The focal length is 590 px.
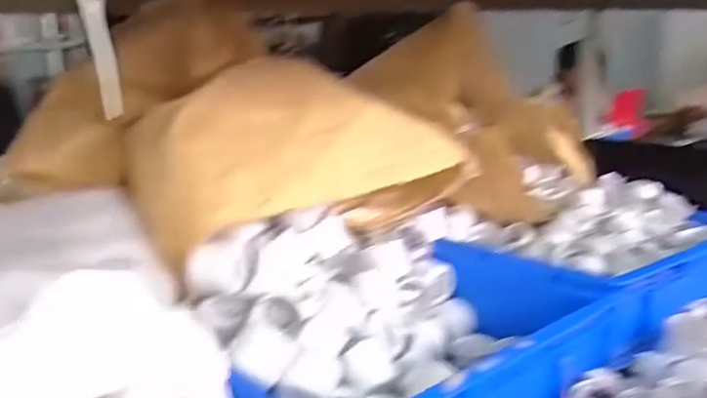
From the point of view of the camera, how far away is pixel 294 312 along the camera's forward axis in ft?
2.103

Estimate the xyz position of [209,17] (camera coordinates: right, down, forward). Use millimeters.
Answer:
(-203, -257, 828)

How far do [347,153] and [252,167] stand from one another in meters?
0.117

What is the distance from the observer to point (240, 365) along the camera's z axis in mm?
572

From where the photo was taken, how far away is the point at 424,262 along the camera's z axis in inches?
31.93

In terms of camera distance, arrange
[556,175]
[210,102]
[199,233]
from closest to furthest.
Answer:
[199,233] < [210,102] < [556,175]

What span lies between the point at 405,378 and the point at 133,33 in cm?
59.0

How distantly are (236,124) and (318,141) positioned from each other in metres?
0.102

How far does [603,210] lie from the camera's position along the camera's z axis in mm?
914

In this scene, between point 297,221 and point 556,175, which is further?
point 556,175

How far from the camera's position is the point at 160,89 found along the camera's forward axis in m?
0.886

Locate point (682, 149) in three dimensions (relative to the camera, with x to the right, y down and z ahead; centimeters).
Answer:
(109.3, -16.4, 195.2)

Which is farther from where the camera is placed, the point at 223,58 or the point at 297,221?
the point at 223,58

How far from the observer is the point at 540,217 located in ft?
3.120

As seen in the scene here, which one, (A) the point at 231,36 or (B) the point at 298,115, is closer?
(B) the point at 298,115

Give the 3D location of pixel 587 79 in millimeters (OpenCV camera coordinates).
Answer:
(748, -382, 1876)

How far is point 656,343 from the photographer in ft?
2.430

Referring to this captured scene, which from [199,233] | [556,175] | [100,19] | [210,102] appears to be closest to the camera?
[100,19]

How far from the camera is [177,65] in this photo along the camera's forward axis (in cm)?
86.6

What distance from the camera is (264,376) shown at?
22.48 inches

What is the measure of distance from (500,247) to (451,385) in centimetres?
46.1

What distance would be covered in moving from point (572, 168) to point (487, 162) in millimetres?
183

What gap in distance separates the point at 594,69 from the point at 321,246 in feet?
4.873
